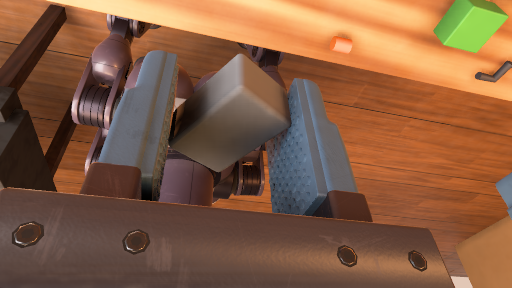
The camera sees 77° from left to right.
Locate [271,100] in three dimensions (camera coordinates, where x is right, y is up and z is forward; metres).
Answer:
(0.005, 0.015, 0.109)

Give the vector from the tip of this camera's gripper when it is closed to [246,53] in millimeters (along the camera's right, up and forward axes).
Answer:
(-25, 332, 1108)

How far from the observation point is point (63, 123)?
130.1 centimetres

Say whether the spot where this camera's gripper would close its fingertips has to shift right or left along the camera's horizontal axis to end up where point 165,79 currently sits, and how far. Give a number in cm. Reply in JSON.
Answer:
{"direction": "left", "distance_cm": 1.7}

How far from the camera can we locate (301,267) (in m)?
0.065

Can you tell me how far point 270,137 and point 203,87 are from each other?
31 mm

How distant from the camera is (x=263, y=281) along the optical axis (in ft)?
0.200

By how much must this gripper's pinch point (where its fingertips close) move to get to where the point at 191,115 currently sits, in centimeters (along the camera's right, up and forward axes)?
(-1.2, -0.6, -1.5)

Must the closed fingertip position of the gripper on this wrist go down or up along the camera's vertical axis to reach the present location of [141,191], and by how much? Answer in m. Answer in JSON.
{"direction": "down", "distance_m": 0.028}

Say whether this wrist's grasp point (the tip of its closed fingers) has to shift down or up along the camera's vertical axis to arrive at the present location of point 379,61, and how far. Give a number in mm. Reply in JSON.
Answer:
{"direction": "up", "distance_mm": 85}

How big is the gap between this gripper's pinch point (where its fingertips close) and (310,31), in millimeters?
266

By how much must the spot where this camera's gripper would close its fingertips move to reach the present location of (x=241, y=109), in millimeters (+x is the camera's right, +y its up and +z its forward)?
(6, -5, -24)

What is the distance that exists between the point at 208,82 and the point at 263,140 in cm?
2.9

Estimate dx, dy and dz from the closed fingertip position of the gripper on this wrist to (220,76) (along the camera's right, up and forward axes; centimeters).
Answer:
(-0.1, 0.7, -1.7)

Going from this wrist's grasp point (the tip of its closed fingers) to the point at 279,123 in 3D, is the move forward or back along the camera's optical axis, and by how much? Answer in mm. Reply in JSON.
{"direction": "back", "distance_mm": 18}

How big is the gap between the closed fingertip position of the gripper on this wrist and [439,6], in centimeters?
32.6

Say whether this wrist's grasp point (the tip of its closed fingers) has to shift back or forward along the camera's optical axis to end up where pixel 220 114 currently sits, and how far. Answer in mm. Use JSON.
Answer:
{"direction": "back", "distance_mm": 23}

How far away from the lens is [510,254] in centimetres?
232.9

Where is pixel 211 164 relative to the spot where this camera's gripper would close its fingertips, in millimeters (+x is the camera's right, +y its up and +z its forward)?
(-6, -24, -2)

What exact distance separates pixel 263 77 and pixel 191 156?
40mm
